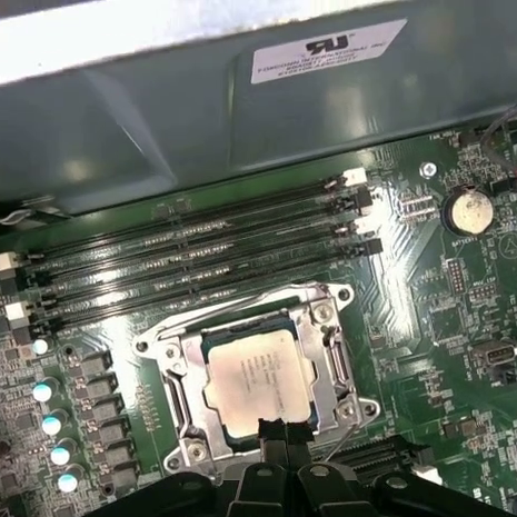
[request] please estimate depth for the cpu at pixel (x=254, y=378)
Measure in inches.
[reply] roughly 7.7in
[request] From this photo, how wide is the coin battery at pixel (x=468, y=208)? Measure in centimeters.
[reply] roughly 2.4cm
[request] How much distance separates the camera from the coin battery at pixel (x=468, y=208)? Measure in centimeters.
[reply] roughly 20.3cm
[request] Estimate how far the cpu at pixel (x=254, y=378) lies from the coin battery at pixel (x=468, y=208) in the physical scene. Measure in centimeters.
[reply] roughly 12.6cm
